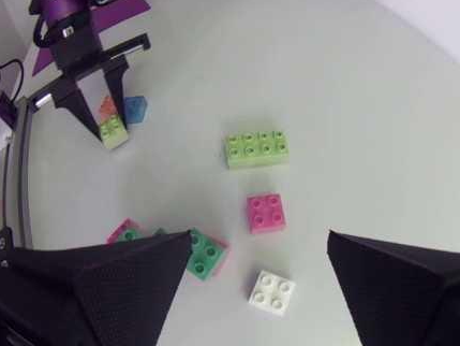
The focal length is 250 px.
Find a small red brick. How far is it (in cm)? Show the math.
Position in the image: (269, 212)
Edges: (262, 195), (268, 231)
Apparent size = √((268 - 262)² + (231 - 195)²) = 36 px
True size ≈ 3.4 cm
Depth = focal length × true size / apparent size = 250 × 3.4 / 36 = 23.6 cm
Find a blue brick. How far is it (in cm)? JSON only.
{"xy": [133, 107], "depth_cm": 26.9}
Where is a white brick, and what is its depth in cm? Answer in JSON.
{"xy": [272, 291], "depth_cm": 18.7}
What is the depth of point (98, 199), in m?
0.23
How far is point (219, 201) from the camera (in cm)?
24.1
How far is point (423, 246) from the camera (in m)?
0.22
